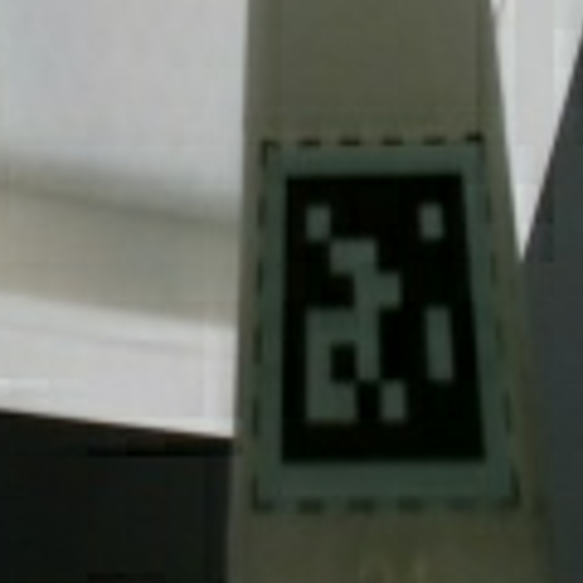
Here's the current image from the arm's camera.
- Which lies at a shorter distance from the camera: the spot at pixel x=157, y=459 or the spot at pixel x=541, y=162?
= spot at pixel x=541, y=162
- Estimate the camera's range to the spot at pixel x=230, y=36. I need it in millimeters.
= 210
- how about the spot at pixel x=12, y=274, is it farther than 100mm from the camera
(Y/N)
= Y
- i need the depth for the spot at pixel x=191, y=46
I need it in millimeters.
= 211
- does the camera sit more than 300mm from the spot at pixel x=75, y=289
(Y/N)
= N
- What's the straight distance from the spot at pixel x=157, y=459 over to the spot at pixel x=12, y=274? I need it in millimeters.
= 85
